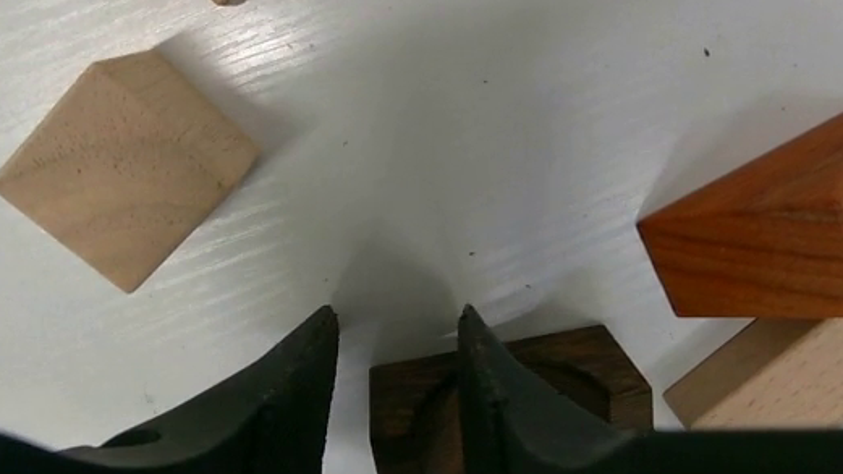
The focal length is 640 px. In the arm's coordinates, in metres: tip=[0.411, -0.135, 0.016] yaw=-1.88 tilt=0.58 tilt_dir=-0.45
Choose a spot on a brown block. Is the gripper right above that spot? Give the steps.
Brown block: at (783, 238)
Going straight down, the gripper lands at: (392, 313)
Error right in the image ≈ 0.079 m
Error up in the image ≈ 0.023 m
Image right, in the arm's axes = (cos(yaw), sin(yaw)) = (cos(-1.88), sin(-1.88)) = (-0.304, -0.953)
Image up, in the arm's axes = (-sin(yaw), cos(yaw)) = (0.953, -0.304)
Move = error right × image right + error up × image up = 0.079 × (-0.304, -0.953) + 0.023 × (0.953, -0.304) = (-0.002, -0.082) m
Target = tip + move = (0.411, -0.135) + (-0.002, -0.082) = (0.409, -0.217) m
Distance to move = √((-0.002)² + (-0.082)²) = 0.082 m
Lined up (within 0.02 m)? 0.082 ≥ 0.02, so no
